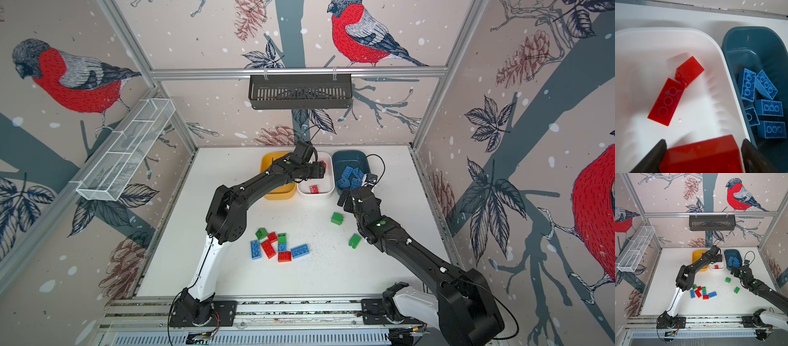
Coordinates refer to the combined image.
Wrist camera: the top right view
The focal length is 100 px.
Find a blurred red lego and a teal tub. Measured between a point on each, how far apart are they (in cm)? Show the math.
Blurred red lego: pixel (700, 157), depth ≈ 7.3 cm
Teal tub: pixel (782, 65), depth ≈ 22.9 cm
Gap in the image plane ≈ 20.6 cm
Depth gap = 22.9 − 7.3 = 15.6 cm
Total distance = √(gap in the image plane² + depth gap²) = √(20.6² + 15.6²) = 25.8 cm
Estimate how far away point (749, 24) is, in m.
0.302
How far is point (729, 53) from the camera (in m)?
0.239
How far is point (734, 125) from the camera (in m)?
0.159
